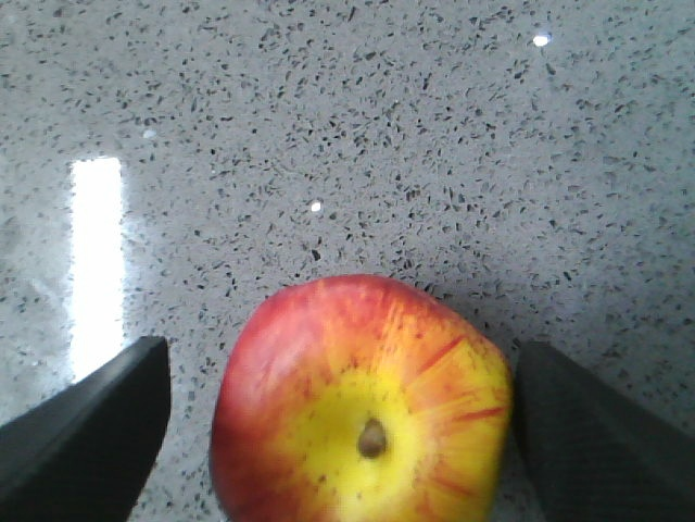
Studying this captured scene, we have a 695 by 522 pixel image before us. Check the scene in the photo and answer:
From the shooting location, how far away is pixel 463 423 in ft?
0.378

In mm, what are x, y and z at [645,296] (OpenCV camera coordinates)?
(97, 18, 177)

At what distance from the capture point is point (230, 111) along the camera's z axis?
196 mm

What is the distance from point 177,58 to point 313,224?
81 millimetres

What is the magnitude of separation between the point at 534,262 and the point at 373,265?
0.177 feet

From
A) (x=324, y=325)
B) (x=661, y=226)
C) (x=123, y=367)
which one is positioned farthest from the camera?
(x=661, y=226)

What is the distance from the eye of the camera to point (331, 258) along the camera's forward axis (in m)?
0.186

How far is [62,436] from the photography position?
81 mm

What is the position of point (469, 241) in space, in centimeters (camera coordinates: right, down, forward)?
(4.2, 0.0, 18.2)

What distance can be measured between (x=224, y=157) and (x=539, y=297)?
4.69 inches

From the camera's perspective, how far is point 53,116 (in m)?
0.202

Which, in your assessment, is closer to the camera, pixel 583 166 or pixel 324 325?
pixel 324 325

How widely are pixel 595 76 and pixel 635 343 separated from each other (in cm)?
9.1

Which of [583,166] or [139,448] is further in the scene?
[583,166]

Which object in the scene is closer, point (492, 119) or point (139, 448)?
point (139, 448)

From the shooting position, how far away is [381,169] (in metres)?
0.189

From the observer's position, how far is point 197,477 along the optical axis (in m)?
0.180

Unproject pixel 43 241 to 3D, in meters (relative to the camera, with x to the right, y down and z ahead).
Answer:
(-0.109, 0.000, 0.195)

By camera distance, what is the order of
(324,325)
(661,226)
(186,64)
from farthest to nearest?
(186,64), (661,226), (324,325)

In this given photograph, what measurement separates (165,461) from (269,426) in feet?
0.282

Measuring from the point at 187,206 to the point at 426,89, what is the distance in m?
0.094

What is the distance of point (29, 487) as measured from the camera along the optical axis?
0.072 m

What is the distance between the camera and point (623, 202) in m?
0.181
